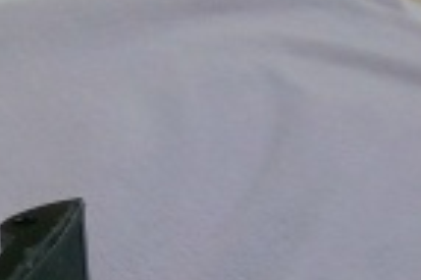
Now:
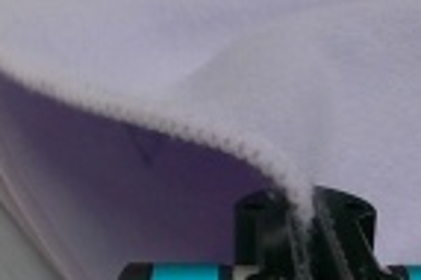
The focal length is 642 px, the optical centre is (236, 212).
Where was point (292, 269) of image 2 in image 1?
on the gripper
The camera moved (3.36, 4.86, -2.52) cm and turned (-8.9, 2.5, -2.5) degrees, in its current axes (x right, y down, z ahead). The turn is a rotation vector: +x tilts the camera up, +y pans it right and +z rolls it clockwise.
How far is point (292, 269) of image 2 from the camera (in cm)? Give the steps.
Same point in image 1: it moves with the camera, so can't triangulate
Depth: about 8.4 cm
